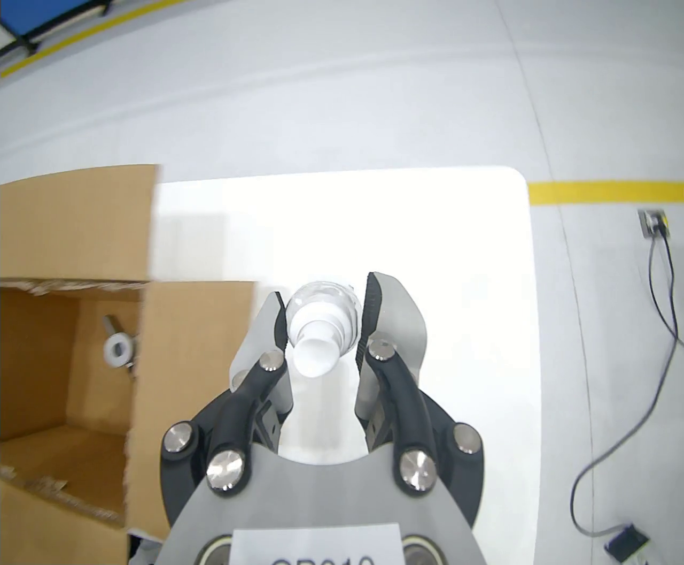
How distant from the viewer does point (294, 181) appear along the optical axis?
16.75 inches

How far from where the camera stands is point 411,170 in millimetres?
401

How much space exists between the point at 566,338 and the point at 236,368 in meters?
1.117

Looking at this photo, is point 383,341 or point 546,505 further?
point 546,505

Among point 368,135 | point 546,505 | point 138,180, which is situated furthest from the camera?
point 368,135

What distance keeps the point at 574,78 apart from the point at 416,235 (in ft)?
4.703

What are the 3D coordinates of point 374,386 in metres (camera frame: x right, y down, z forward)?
(0.014, 0.036, 0.084)

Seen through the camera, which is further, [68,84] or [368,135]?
[68,84]

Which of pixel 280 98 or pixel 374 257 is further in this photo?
pixel 280 98

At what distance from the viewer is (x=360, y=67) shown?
3.955 feet

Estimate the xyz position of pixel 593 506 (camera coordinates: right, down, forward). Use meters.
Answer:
(0.830, 0.721, 0.710)

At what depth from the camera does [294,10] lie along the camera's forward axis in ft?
4.497

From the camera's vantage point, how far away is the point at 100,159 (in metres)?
1.322

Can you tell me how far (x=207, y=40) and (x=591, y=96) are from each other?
199.9 cm

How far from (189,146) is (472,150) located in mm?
1301

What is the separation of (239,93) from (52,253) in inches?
53.78

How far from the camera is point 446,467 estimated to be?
63 millimetres

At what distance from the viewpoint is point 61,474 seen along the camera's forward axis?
270 millimetres

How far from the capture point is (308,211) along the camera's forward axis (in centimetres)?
41.2

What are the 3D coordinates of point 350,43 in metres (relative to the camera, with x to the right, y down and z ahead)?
(0.093, -1.189, 1.251)

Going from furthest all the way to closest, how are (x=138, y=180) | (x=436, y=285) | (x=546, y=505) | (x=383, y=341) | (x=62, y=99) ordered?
(x=62, y=99) > (x=546, y=505) > (x=436, y=285) > (x=138, y=180) > (x=383, y=341)

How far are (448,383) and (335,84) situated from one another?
138.1 centimetres

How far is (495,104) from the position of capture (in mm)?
1059
